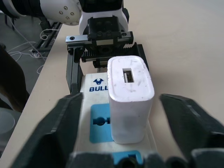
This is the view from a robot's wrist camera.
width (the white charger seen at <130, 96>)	2.3 centimetres
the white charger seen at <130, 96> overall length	6.0 centimetres
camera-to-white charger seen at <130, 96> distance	7.4 centimetres
